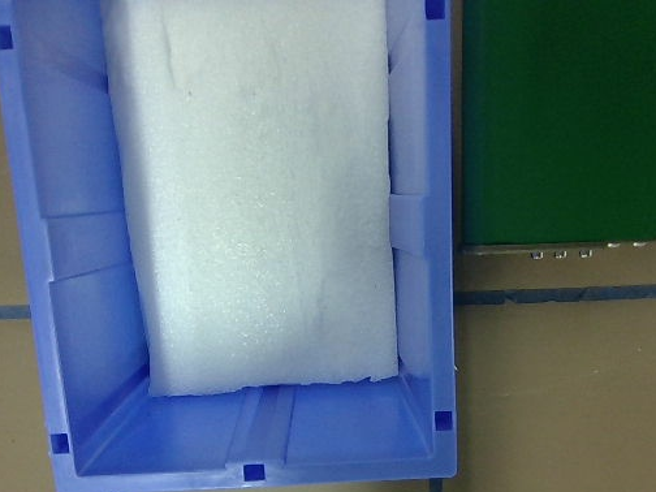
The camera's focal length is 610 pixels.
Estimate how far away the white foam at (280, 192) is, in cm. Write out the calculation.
True size ≈ 16.7 cm
Opposite edges: (125, 198), (388, 188)
Apparent size = √((388 − 125)² + (198 − 188)²) = 263 px
Distance = focal length × true size / apparent size = 610 × 16.7 / 263 = 38.7 cm
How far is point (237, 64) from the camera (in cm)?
37.0
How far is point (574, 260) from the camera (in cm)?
42.2
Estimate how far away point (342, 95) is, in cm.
37.3
